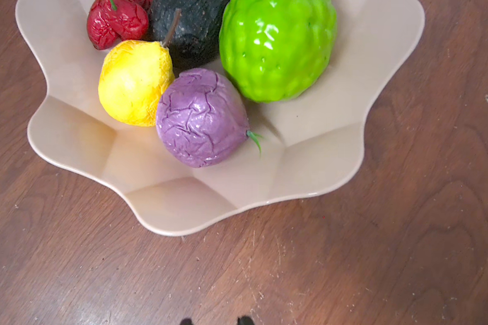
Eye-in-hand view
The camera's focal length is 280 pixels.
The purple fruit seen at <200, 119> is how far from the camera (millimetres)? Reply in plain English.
About 162mm from the camera.
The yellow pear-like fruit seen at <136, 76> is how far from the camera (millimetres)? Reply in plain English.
About 177mm from the camera.
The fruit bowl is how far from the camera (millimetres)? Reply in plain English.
About 186mm from the camera.
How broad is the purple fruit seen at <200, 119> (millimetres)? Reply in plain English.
About 55mm across.
